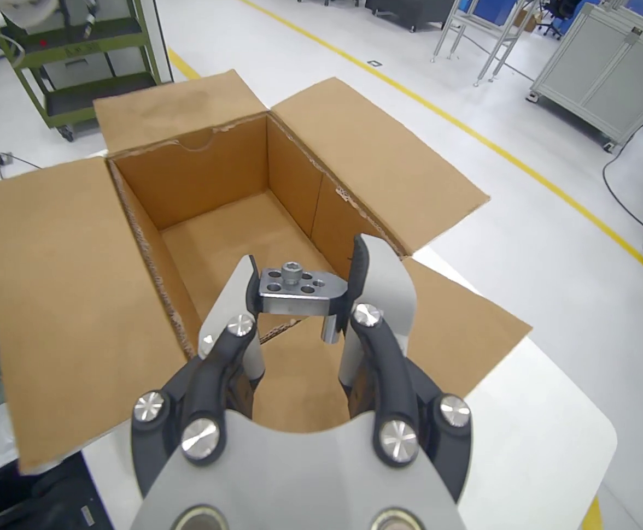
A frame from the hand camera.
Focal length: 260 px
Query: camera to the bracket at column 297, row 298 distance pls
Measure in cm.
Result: 11.0 cm
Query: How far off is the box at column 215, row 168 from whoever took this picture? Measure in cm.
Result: 39.9 cm
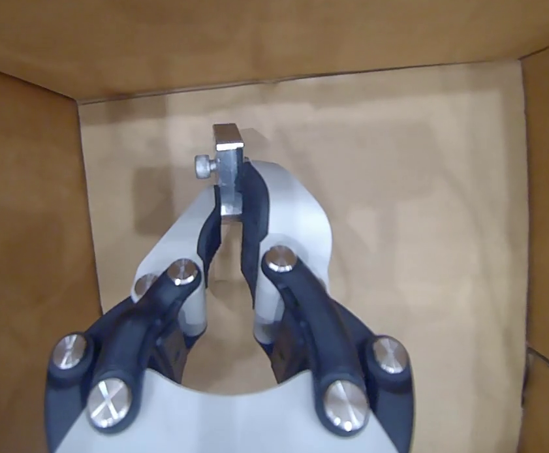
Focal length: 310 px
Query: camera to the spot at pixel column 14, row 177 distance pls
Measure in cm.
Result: 11.1 cm
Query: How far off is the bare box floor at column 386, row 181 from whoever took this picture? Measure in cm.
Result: 15.2 cm
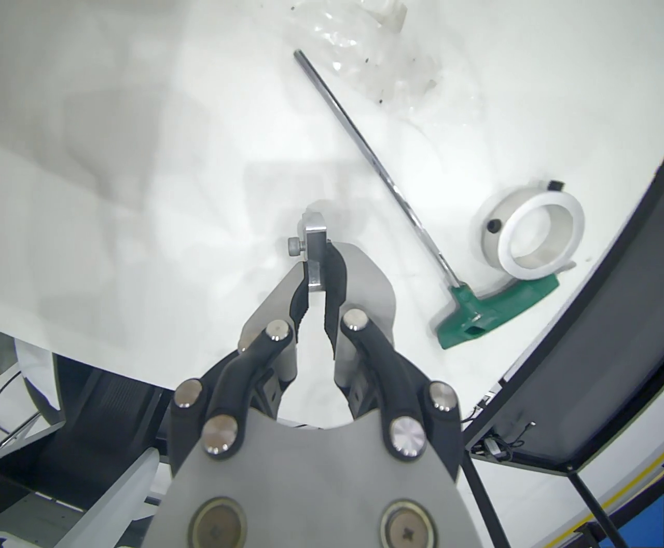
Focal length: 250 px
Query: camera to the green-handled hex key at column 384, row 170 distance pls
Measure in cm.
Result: 12.9 cm
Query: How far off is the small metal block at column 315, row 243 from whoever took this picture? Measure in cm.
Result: 12.3 cm
